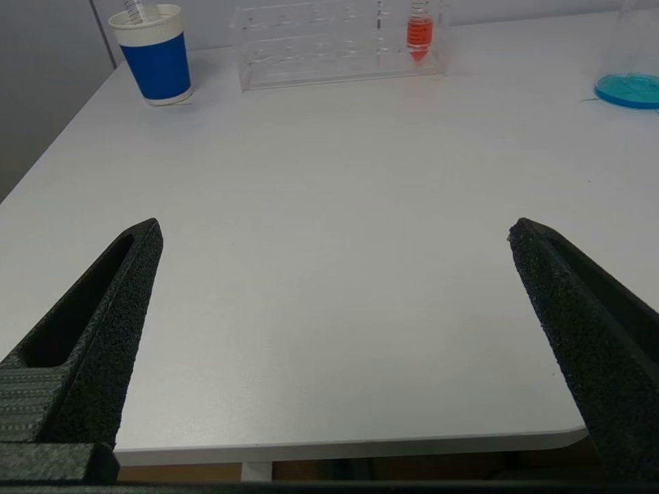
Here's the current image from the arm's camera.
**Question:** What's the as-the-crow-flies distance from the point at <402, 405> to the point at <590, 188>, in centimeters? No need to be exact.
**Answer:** roughly 24 cm

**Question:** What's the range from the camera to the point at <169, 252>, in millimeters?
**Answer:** roughly 315 mm

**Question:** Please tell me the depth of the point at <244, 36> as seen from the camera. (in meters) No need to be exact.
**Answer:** roughly 0.53 m

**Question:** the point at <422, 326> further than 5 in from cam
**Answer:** yes

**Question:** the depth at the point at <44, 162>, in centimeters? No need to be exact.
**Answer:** roughly 43 cm

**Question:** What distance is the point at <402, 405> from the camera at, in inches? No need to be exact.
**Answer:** roughly 9 in

